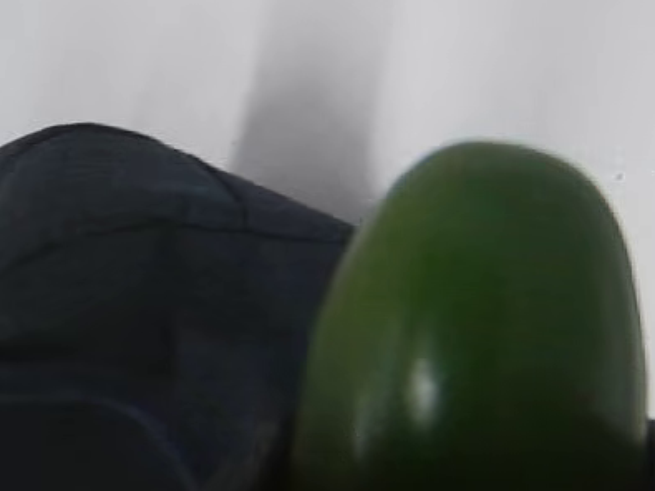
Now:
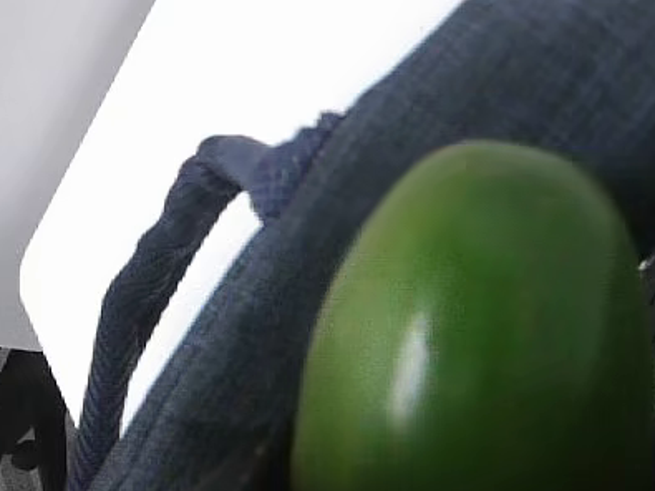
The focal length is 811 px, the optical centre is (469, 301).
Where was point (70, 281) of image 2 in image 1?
out of view
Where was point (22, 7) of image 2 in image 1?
out of view
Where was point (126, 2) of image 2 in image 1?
out of view
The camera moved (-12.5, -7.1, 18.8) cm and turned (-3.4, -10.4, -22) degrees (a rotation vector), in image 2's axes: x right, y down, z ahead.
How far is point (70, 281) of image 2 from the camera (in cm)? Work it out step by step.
In image 1: out of view, so can't triangulate
Depth by eye ~ 58.2 cm
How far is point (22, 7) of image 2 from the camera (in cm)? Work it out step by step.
In image 1: out of view, so can't triangulate
Depth by eye ~ 53.0 cm
